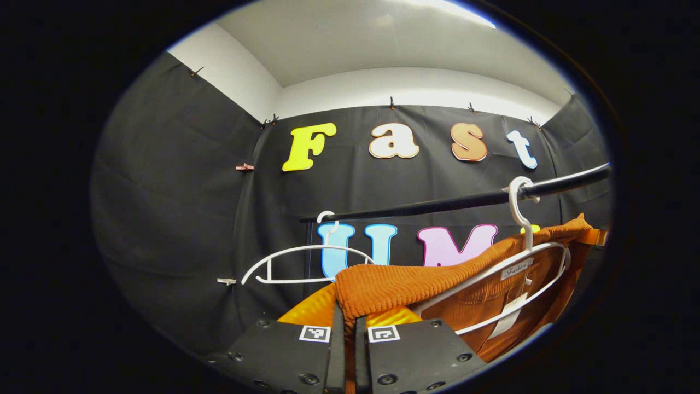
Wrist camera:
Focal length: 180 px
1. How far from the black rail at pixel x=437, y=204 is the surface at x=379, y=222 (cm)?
approx. 48.3 cm
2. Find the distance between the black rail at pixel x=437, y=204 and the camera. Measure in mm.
approx. 215 mm
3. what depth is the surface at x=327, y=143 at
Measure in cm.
approx. 87.6 cm
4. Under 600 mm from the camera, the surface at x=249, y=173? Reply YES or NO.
NO
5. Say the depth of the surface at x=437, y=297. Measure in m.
approx. 0.101 m
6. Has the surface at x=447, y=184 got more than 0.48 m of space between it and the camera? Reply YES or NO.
YES
